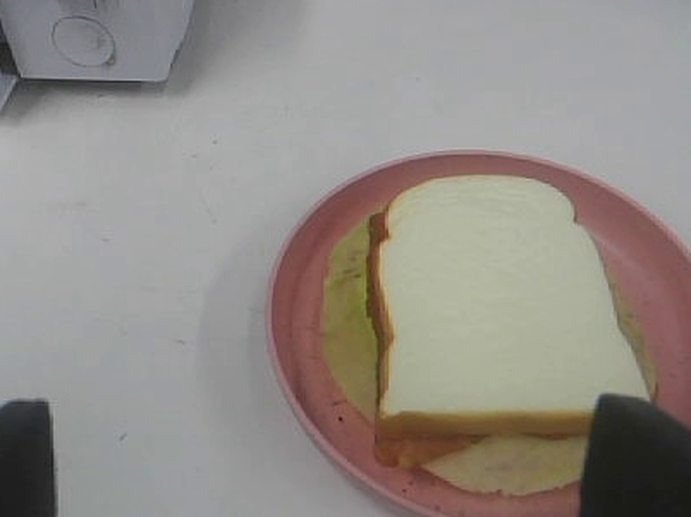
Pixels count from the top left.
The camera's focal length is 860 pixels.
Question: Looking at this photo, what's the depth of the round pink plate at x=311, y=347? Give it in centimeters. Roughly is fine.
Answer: 41 cm

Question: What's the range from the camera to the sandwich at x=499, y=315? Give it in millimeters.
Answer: 374 mm

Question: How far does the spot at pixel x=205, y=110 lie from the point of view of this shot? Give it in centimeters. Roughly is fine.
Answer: 53 cm

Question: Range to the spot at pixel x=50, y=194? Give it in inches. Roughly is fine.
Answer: 19 in

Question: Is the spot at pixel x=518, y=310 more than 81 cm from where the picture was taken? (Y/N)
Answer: N

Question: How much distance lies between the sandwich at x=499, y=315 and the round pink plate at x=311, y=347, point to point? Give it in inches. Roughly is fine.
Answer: 4 in

